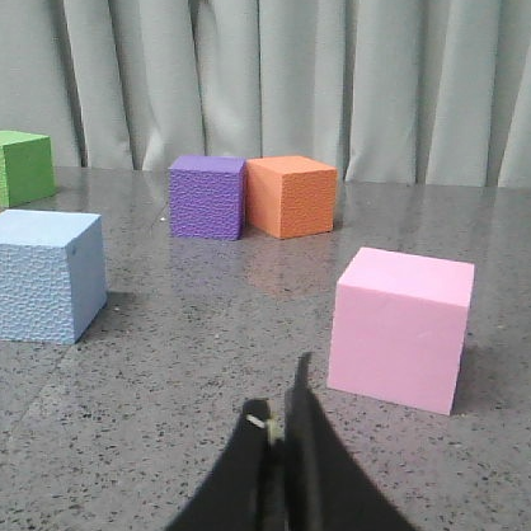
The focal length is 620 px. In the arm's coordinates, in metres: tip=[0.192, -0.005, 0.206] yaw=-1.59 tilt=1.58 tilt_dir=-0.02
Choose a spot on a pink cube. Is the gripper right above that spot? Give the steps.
Pink cube: at (402, 327)
Spot straight below the gripper: below the picture
Error right in the picture: about 0.058 m
Error up in the picture: about 0.173 m
Picture right, in the arm's axes = (cos(yaw), sin(yaw)) = (cos(-1.59), sin(-1.59)) = (-0.019, -1.000)
Picture up, in the arm's axes = (-sin(yaw), cos(yaw)) = (1.000, -0.019)
Move = error right * picture right + error up * picture up = 0.058 * (-0.019, -1.000) + 0.173 * (1.000, -0.019) = (0.172, -0.061) m
New position = tip + move = (0.192, -0.005) + (0.172, -0.061) = (0.364, -0.066) m
Length of the move = sqrt(0.172^2 + (-0.061)^2) = 0.182 m
Lined up (within 0.02 m)? 0.182 >= 0.02, so no
